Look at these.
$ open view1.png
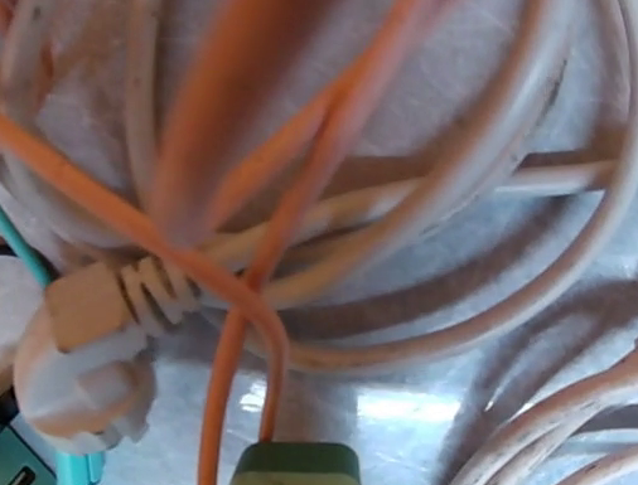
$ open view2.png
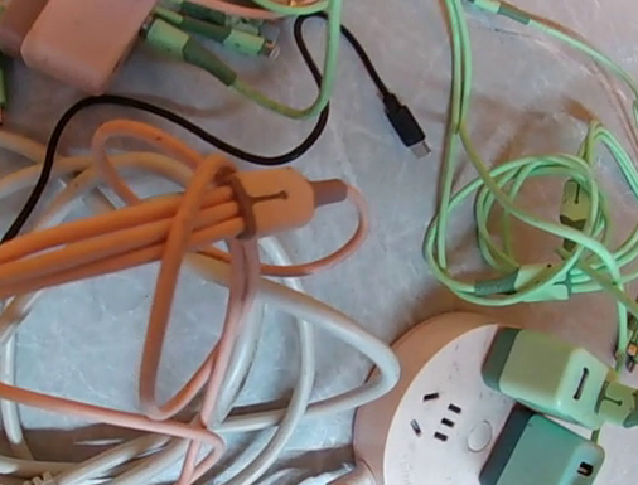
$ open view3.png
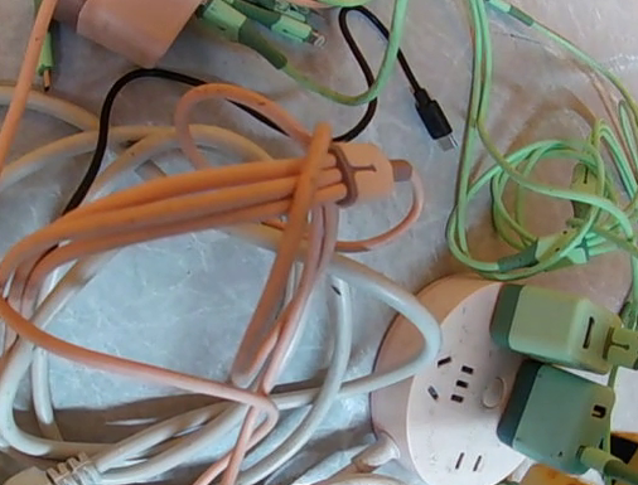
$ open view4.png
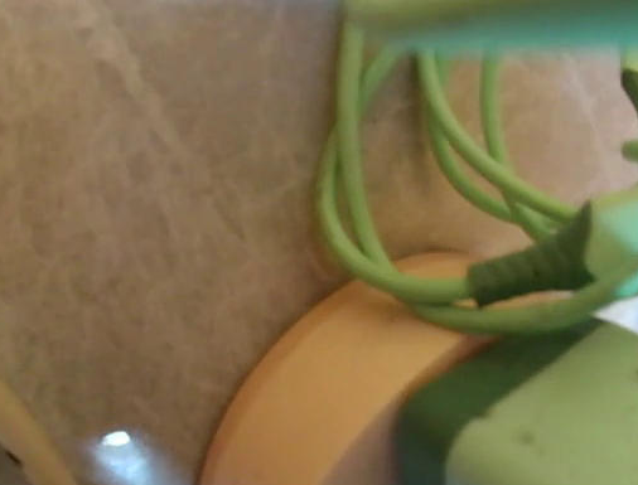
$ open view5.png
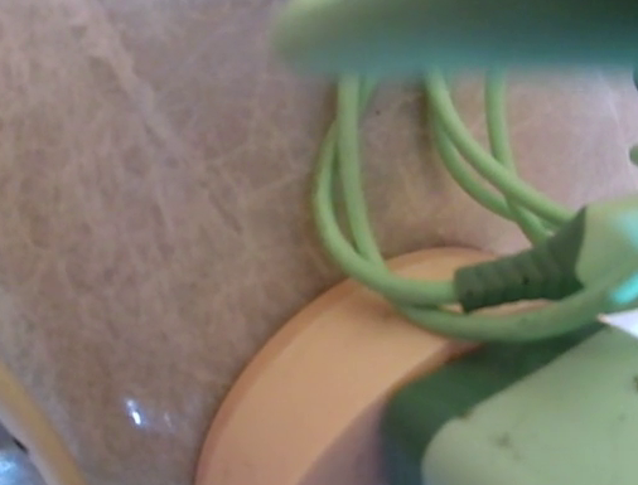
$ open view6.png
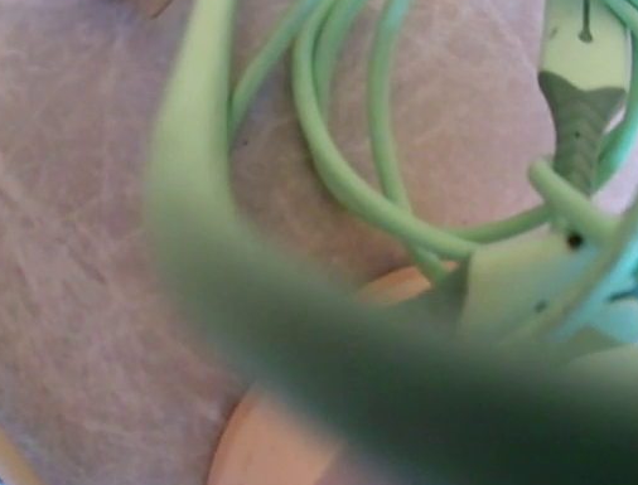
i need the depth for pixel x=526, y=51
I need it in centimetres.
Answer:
The depth is 10.3 cm.
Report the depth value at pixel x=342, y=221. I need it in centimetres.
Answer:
That's 9.2 cm.
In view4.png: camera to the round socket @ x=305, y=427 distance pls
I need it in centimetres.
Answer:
Maybe 7.7 cm.
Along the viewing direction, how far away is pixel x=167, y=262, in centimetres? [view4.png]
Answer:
Looks like 7.7 cm.
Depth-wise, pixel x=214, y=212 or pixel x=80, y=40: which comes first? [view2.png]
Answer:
Pixel x=214, y=212 is closer.
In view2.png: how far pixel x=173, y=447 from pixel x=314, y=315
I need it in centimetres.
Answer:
Roughly 8.1 cm in a straight line.
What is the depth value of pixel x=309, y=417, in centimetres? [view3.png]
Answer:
It's roughly 20.4 cm from the lens.
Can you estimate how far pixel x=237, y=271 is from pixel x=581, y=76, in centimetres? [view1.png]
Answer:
approx 9.2 cm
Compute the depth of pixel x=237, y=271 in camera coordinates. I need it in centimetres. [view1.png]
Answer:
Roughly 11.1 cm.
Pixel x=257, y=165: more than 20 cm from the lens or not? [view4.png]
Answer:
No.
